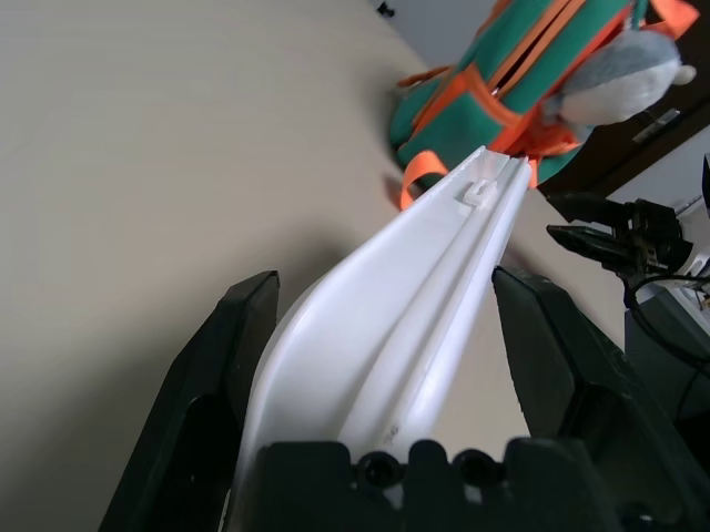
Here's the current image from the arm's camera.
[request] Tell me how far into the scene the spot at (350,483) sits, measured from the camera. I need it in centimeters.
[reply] Approx. 6.0 cm
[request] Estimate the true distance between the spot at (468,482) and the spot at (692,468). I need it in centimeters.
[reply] Approx. 3.4 cm
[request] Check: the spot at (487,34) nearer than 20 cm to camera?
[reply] No
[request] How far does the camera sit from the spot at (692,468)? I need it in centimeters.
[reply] Approx. 6.5 cm
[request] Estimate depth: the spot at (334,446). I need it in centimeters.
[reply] Approx. 6.6 cm
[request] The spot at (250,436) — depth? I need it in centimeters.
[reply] Approx. 8.1 cm
